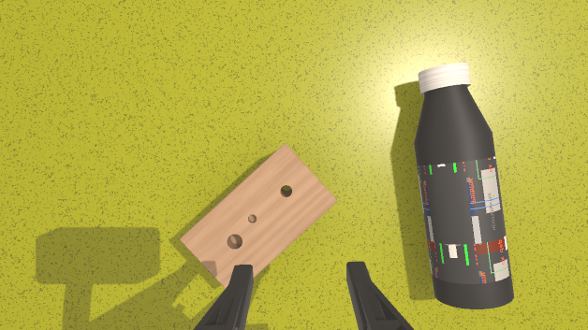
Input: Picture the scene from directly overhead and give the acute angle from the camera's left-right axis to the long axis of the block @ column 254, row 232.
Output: 42°
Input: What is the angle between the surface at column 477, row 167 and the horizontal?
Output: 7°
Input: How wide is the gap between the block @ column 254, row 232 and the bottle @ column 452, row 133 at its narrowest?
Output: 5.6 cm
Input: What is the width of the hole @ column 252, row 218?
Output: 0.5 cm
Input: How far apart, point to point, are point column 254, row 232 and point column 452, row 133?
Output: 12.8 cm
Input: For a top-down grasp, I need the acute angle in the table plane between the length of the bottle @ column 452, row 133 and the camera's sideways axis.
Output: 82°
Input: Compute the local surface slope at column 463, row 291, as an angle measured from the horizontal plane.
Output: 35°
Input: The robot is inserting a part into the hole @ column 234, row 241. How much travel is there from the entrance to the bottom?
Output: 1.3 cm
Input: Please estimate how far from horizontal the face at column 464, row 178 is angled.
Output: 14°
